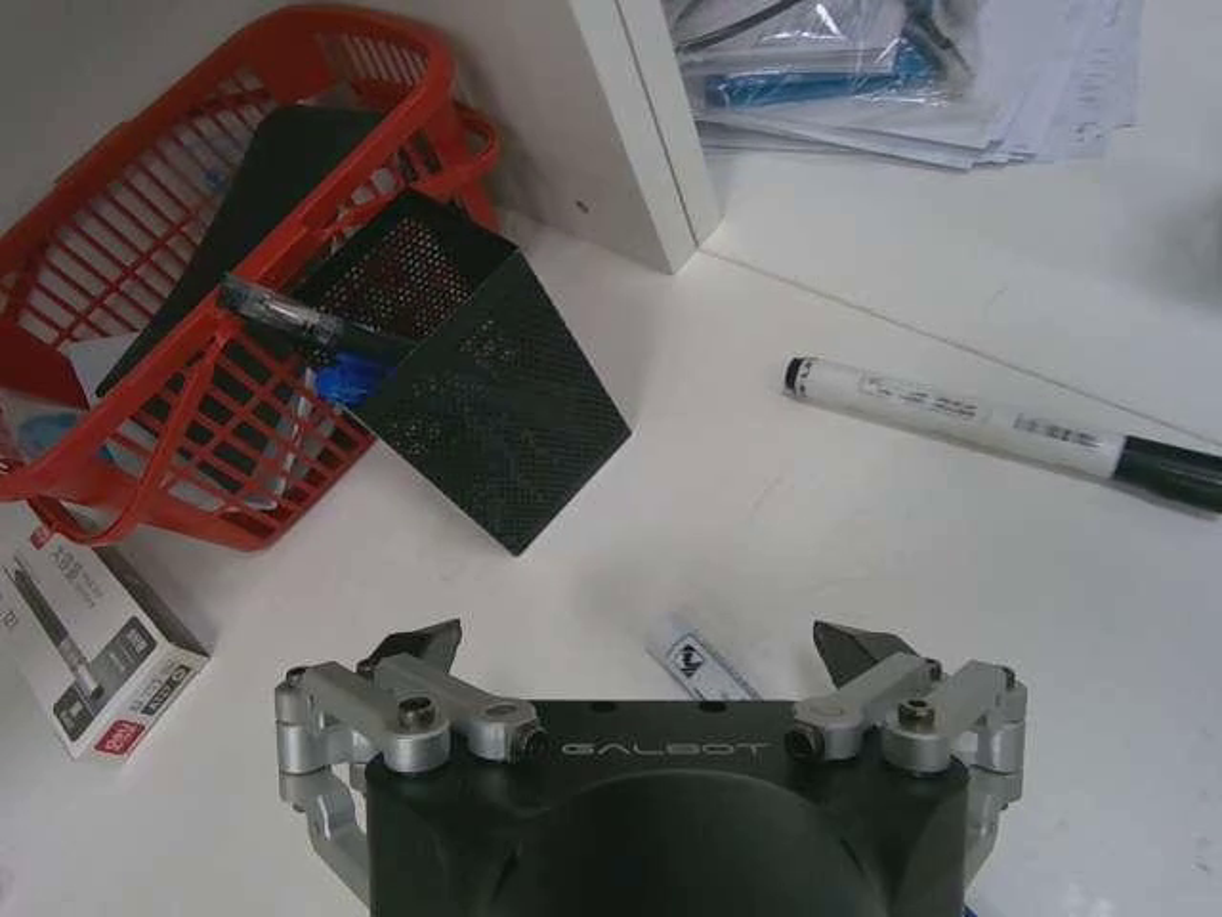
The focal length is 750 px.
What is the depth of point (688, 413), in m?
0.29
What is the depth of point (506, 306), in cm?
21.7
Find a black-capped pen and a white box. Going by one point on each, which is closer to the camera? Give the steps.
Black-capped pen: pixel (993, 436), depth ≈ 23.5 cm
White box: pixel (86, 640), depth ≈ 30.9 cm
Depths: 23.5 < 30.9
Closer to the camera: black-capped pen
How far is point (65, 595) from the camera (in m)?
0.33
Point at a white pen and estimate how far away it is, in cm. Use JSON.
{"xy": [701, 663], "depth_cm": 23.2}
